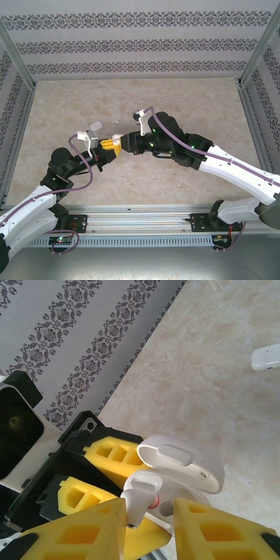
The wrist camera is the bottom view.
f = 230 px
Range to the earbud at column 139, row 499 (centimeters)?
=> 9.8
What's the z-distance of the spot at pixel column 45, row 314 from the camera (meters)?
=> 0.551
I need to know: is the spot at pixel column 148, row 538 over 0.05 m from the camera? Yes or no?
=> yes
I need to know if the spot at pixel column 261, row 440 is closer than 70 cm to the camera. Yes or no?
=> yes
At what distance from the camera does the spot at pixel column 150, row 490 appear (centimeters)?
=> 10.7
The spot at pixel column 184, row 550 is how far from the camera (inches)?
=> 2.7
